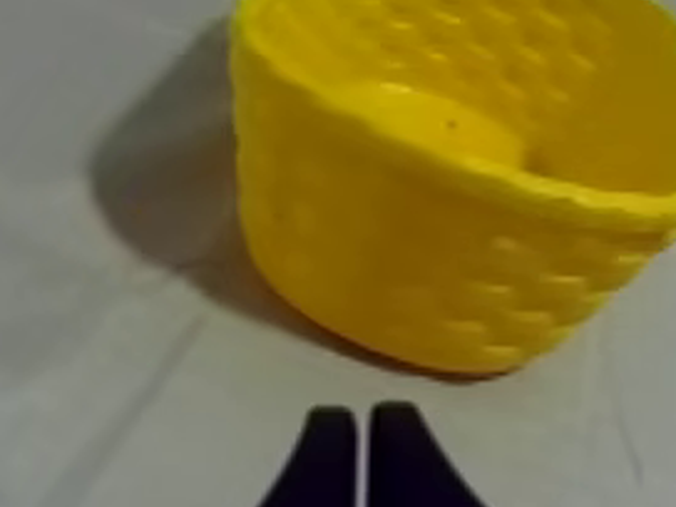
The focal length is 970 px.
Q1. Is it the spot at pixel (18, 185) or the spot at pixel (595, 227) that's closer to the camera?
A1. The spot at pixel (595, 227)

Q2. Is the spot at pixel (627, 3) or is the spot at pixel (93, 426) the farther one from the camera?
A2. The spot at pixel (627, 3)

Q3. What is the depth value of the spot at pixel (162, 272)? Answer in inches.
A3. 16.0 inches

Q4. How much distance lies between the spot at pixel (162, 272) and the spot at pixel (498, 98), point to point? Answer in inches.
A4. 8.9 inches

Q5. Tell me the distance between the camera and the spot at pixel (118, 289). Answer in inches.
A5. 15.4 inches

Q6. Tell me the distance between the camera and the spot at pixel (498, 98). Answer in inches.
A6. 20.8 inches

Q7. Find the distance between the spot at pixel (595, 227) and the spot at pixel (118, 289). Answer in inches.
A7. 7.6 inches

